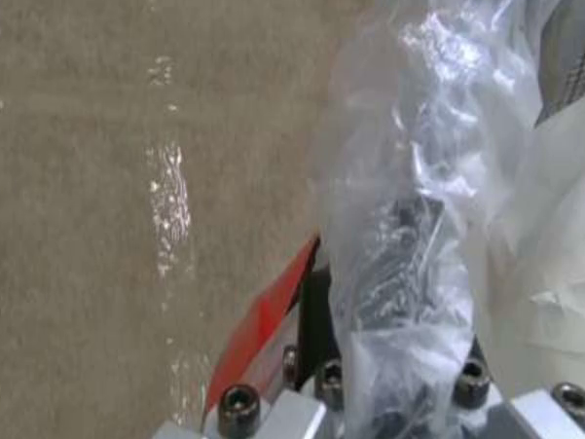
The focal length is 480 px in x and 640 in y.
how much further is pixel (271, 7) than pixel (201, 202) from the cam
about 16.6 cm
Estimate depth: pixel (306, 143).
about 65.0 cm
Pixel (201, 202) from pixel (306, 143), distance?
about 17.0 cm
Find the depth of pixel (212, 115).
about 60.0 cm
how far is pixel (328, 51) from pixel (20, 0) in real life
about 39.9 cm
